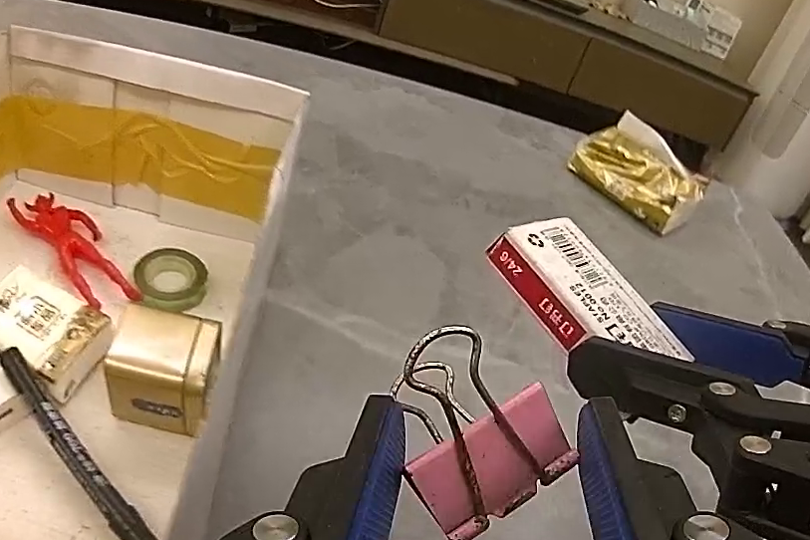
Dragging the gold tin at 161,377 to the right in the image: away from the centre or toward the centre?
Toward the centre.
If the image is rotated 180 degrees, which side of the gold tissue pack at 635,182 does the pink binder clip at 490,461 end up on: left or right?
Right.
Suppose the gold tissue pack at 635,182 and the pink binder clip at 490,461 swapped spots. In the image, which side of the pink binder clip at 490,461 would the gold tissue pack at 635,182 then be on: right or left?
Left.
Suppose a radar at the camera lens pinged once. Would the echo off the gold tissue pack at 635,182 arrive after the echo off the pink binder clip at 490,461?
Yes.
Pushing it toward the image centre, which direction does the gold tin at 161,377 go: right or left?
Right.
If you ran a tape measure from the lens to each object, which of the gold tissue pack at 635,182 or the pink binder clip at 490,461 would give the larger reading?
The gold tissue pack.
